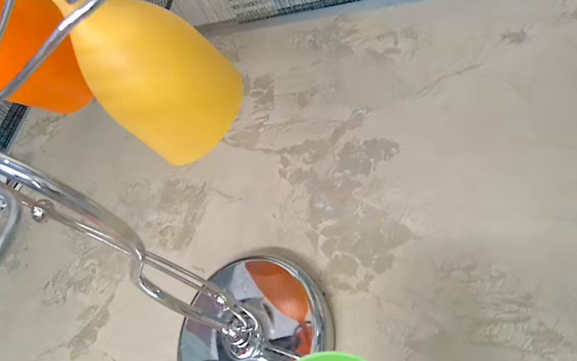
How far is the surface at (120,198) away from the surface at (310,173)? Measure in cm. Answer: 25.6 centimetres.
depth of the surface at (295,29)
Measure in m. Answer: 0.635 metres.
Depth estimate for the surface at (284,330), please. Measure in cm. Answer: 43.6 centimetres.
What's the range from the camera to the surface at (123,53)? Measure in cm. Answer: 29.0 centimetres.
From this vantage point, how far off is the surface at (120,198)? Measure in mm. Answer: 624 millimetres.
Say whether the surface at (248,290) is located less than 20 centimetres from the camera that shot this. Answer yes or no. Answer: No.
